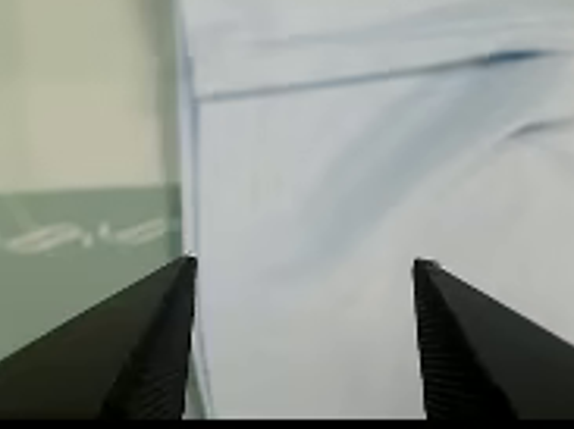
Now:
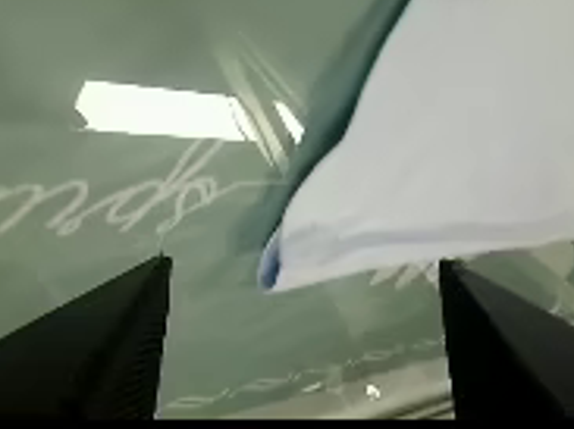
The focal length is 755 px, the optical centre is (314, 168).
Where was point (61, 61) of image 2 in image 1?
out of view
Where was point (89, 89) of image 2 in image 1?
out of view
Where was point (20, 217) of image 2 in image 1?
out of view
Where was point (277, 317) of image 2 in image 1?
out of view
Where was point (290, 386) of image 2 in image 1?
out of view
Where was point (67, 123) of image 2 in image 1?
out of view
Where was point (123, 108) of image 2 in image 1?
out of view
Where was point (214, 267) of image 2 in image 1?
out of view
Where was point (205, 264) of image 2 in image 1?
out of view
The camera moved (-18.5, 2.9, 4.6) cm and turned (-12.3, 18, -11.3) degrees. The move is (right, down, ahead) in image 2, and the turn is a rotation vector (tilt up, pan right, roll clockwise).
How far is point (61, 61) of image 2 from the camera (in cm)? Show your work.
In image 1: out of view, so can't triangulate
Depth by eye ≈ 16.2 cm
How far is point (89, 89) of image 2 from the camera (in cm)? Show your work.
In image 1: out of view, so can't triangulate
Depth by eye ≈ 17.0 cm
